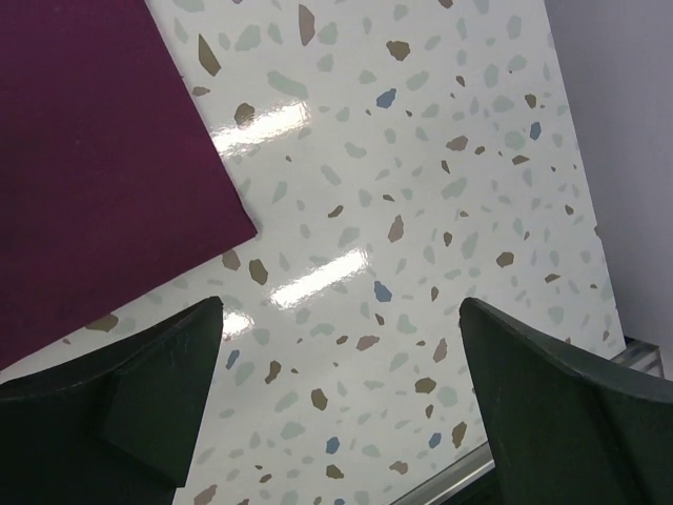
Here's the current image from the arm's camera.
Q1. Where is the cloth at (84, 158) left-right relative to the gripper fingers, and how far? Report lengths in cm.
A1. Left 16.7 centimetres

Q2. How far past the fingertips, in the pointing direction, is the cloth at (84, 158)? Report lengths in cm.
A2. 13.7 centimetres

